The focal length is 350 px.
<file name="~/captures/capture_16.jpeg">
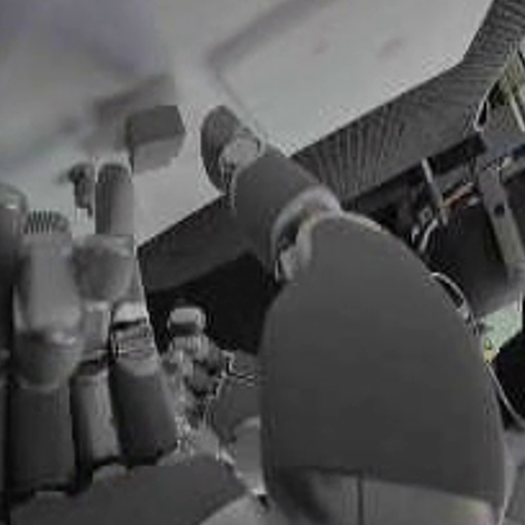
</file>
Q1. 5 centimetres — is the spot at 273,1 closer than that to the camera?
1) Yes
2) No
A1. 2

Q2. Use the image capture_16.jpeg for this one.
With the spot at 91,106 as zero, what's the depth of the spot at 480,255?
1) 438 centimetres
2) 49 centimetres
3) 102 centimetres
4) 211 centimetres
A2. 3

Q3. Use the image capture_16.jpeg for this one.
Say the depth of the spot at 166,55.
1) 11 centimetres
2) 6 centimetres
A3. 1

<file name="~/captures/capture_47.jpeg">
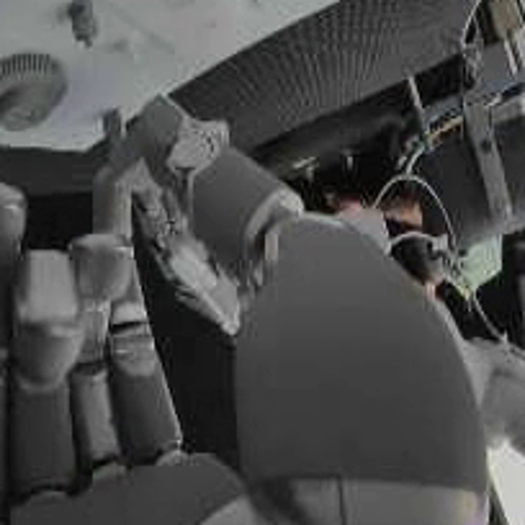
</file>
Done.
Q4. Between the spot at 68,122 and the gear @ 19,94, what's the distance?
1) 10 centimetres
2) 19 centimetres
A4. 1

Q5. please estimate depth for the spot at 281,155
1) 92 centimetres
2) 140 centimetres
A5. 2

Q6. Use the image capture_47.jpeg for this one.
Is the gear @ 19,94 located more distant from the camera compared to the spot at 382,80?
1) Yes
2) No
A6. 2

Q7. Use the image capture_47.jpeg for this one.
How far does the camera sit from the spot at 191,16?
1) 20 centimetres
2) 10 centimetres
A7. 1

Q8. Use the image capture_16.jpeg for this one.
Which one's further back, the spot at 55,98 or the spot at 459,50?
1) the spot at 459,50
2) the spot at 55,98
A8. 1

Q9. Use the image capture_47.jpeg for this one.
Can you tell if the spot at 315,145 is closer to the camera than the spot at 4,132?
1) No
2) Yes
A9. 1

